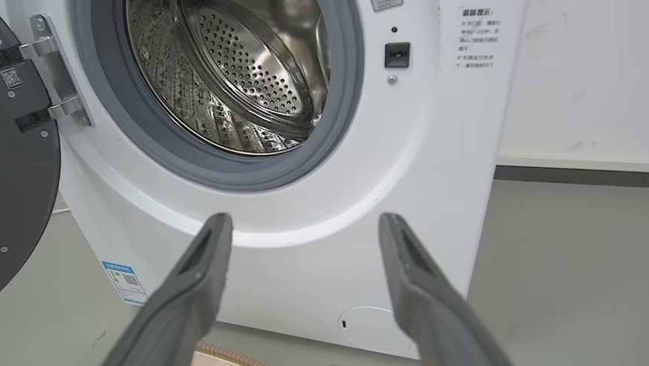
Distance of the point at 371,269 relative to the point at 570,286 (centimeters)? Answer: approx. 48 cm
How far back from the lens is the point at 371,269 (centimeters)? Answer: approx. 49 cm
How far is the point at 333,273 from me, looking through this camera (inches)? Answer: approx. 20 in
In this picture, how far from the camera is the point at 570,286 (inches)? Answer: approx. 29 in
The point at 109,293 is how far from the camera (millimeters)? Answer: approx. 783 mm
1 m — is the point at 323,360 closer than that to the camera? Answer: yes
